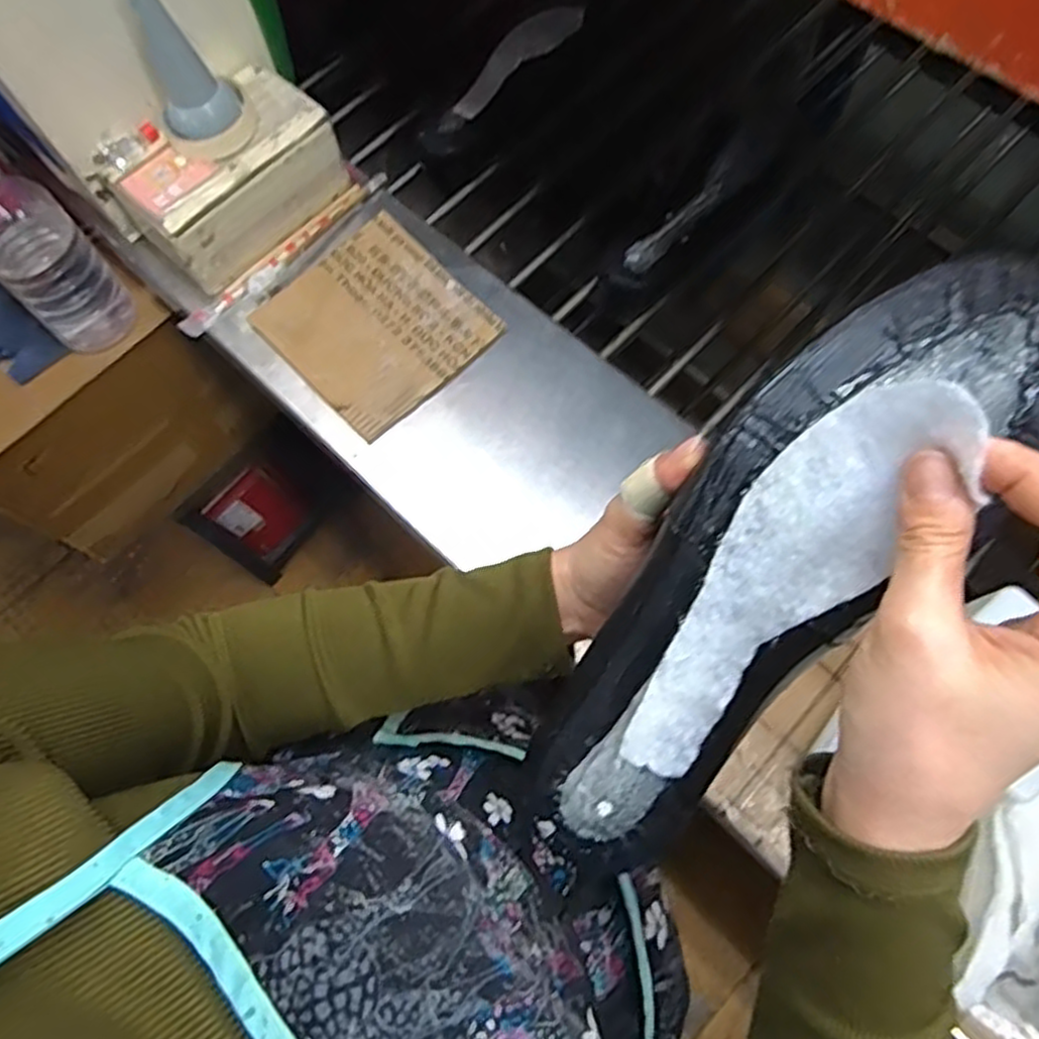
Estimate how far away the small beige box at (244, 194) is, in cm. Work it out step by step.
Opposite edges: (157, 249), (320, 105)
True size ≈ 21.4 cm
Size in pixels = √((320 - 157)² + (249 - 105)²) = 217 px
Focal length ≈ 730 px
Depth = focal length · true size / size in pixels = 730 · 21.4 / 217 = 72.0 cm
